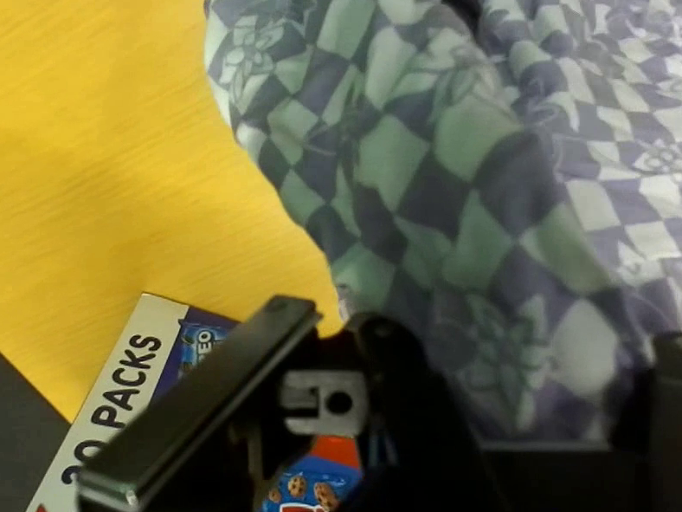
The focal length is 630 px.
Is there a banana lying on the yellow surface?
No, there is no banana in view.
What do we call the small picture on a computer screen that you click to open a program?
An icon.
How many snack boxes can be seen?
Just one.
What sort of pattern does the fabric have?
It has a checkered pattern with flowers drawn over it.
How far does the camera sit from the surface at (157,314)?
The camera is separated from the surface at (157,314) by 50.1 cm.
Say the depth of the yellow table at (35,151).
Looking through the camera, the yellow table at (35,151) is about 45.4 cm away.
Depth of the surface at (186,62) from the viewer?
The camera sees the surface at (186,62) at a depth of 41.3 cm.
